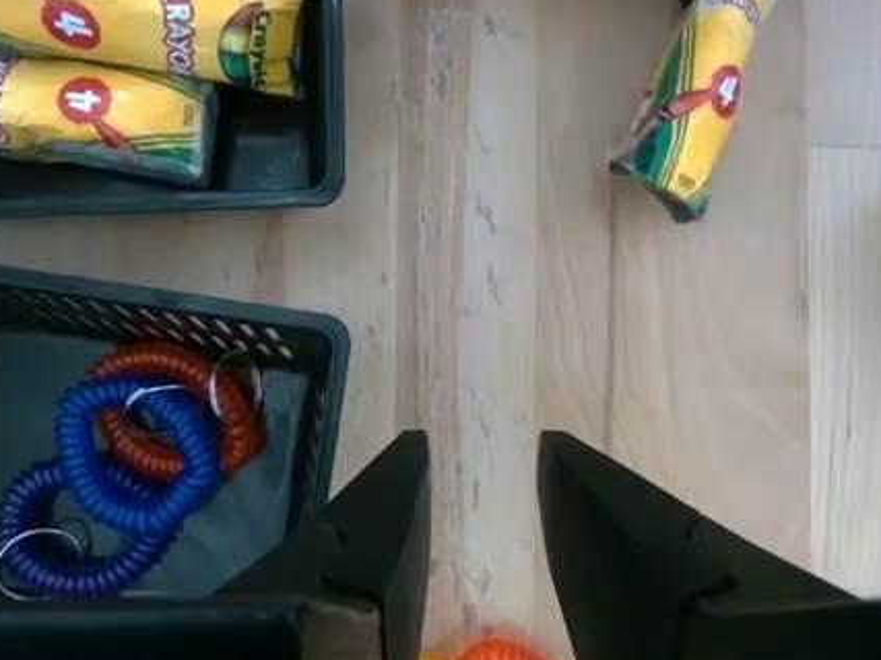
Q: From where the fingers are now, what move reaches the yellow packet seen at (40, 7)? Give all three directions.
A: 113 millimetres to the left; 78 millimetres up; 101 millimetres forward.
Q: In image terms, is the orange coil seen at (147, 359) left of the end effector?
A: Yes.
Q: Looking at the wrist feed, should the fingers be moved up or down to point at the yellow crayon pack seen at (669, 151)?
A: Up.
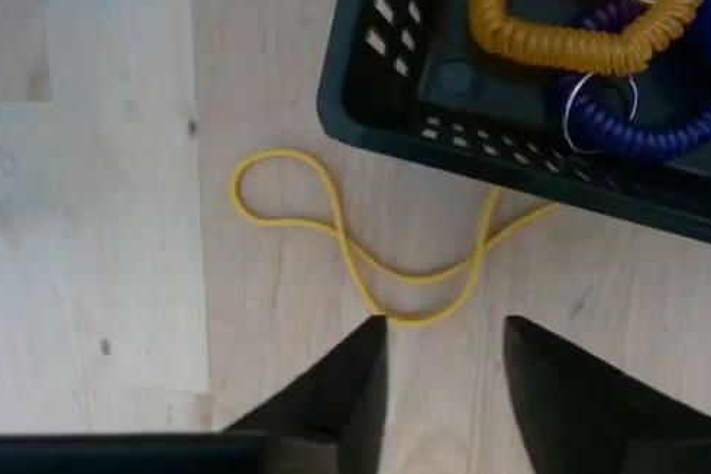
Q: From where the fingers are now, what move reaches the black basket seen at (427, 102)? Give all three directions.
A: 2 millimetres to the left; 49 millimetres up; 46 millimetres forward.
